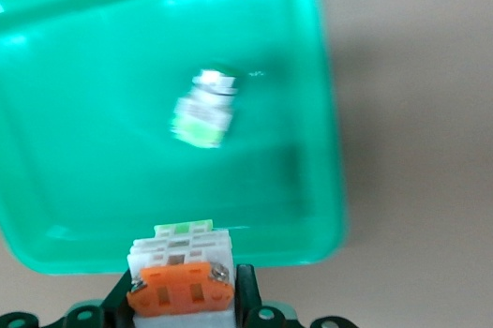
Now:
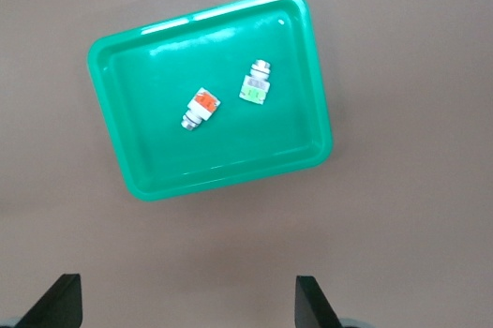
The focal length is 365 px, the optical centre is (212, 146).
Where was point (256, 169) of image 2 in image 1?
hidden
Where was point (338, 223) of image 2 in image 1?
out of view
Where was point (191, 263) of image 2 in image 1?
out of view
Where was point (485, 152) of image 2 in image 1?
out of view
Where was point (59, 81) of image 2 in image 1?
out of view
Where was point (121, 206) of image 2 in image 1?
[16, 267]
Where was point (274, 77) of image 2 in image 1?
[244, 99]
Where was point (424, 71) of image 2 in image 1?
out of view
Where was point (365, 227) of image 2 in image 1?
out of view
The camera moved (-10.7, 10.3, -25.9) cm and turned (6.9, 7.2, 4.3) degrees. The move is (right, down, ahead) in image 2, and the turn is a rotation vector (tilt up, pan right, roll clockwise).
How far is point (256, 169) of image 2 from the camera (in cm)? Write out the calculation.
In image 1: hidden, so can't triangulate
Depth by eye: about 57.5 cm
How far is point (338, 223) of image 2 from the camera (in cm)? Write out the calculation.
In image 1: out of view, so can't triangulate
Depth by eye: about 60.8 cm
